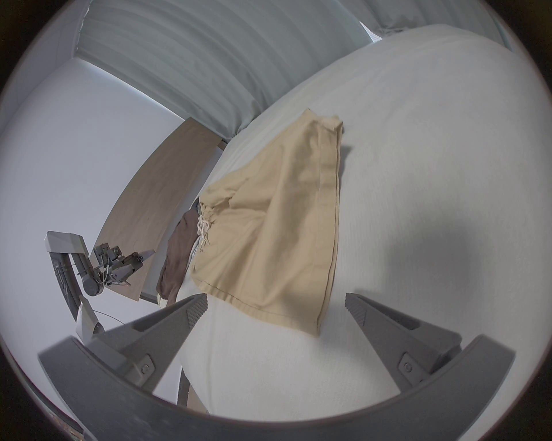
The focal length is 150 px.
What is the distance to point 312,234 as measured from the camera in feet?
0.531

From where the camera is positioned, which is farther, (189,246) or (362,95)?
(189,246)

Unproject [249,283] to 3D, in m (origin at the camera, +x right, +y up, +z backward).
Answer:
(-0.033, -0.078, -0.177)

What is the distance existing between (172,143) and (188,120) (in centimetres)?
31.8

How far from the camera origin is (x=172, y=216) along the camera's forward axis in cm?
90.1

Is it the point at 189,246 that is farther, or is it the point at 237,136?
the point at 237,136

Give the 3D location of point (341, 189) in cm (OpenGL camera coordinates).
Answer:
(7.7, 3.7, -16.3)

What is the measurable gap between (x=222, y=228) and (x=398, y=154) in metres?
0.358

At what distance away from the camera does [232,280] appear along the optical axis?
0.713 feet

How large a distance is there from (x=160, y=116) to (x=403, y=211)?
1.714 meters

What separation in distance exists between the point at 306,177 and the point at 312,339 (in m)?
0.164

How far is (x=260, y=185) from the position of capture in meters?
0.227

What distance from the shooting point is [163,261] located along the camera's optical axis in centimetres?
81.3

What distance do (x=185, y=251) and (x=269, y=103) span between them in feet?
3.842

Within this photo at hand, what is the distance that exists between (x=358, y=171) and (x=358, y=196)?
36 millimetres

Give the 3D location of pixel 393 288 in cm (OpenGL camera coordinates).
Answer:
(8.7, -4.9, -8.6)

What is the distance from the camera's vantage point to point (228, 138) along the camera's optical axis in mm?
1281

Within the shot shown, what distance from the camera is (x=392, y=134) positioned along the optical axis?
0.138m

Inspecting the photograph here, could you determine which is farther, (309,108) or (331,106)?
(309,108)

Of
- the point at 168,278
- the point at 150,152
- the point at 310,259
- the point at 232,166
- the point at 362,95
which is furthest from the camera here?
the point at 150,152

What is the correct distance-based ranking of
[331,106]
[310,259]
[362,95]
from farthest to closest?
[331,106] > [362,95] > [310,259]

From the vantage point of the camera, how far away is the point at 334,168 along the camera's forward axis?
16.1 centimetres

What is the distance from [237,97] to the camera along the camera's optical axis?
0.942 m
